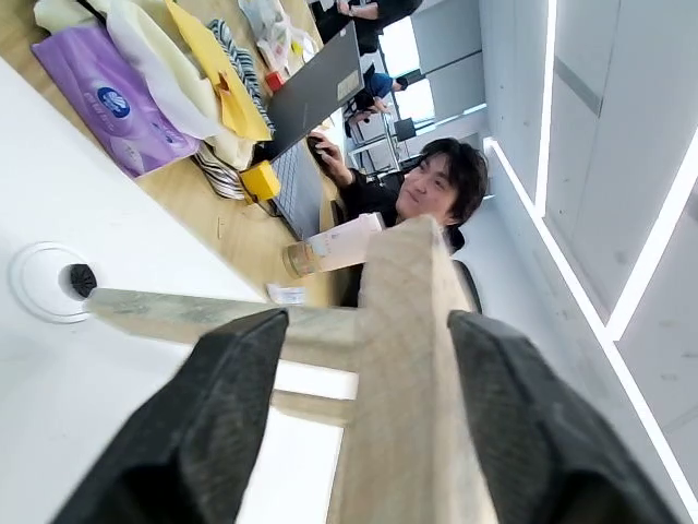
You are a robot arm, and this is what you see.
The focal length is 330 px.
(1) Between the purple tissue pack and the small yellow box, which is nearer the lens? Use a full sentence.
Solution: Comparing the small yellow box and the purple tissue pack, the smaller distance from the camera belongs to the purple tissue pack.
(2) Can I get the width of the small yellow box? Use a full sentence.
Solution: The width across the small yellow box works out to 5.0 centimeters.
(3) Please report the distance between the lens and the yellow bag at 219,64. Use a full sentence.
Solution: The range from the camera to the yellow bag at 219,64 is 41.3 centimeters.
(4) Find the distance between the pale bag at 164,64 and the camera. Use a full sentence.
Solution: The pale bag at 164,64 lies at roughly 30.2 centimeters from the camera.
